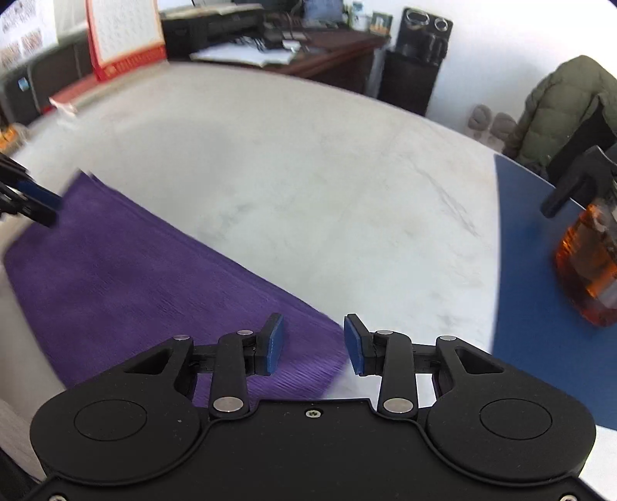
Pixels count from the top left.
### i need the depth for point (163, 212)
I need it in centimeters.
23.0

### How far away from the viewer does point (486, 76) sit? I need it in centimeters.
126.5

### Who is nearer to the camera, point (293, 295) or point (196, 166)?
point (293, 295)

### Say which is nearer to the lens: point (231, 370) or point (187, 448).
point (187, 448)

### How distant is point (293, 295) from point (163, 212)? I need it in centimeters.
14.1

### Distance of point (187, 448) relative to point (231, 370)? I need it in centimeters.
3.1

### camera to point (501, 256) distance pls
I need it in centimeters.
23.6

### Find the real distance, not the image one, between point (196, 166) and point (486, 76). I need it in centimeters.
181.8

